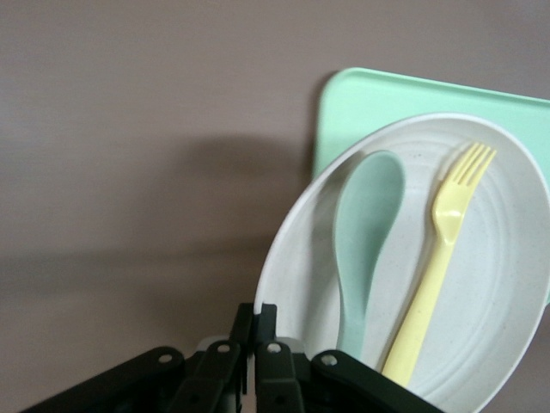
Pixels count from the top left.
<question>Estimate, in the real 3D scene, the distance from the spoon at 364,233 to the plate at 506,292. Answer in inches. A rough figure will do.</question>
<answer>5 in</answer>
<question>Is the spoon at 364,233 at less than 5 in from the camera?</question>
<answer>No</answer>
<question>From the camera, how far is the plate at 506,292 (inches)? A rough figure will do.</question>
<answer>8 in</answer>
